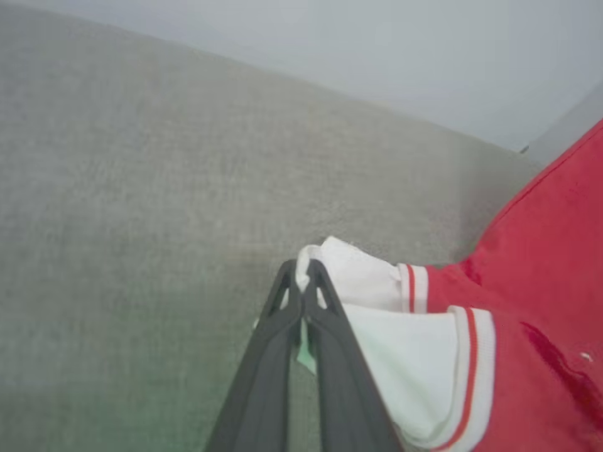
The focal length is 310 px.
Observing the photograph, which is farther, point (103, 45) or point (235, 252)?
point (103, 45)

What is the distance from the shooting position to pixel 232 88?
0.24 meters

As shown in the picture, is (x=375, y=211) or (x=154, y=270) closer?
(x=154, y=270)

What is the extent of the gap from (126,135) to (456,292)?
0.23 m

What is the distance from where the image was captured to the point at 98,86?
212mm

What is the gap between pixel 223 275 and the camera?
0.16m

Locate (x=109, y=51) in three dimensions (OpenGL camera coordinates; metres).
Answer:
(-0.151, 0.137, -0.235)

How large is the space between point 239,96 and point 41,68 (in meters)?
0.14

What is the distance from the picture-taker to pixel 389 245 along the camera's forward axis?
0.20 m

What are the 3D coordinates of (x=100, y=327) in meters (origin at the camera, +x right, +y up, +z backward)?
(-0.090, -0.045, -0.138)

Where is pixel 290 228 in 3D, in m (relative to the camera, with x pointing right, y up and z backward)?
(-0.007, -0.002, -0.187)

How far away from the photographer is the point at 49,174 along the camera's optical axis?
0.555 feet

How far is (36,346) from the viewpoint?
0.424 ft

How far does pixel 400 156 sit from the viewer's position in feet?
0.84

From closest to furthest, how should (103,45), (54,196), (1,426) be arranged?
(1,426), (54,196), (103,45)

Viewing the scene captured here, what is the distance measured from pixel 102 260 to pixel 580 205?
1.065 feet

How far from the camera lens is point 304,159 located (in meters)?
0.22

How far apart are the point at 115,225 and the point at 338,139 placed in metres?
0.17

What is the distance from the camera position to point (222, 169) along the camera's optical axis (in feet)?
0.65

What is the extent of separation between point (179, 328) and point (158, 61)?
8.35 inches

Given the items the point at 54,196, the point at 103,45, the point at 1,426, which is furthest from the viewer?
the point at 103,45

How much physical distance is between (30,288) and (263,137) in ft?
0.52

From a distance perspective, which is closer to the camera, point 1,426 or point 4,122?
point 1,426
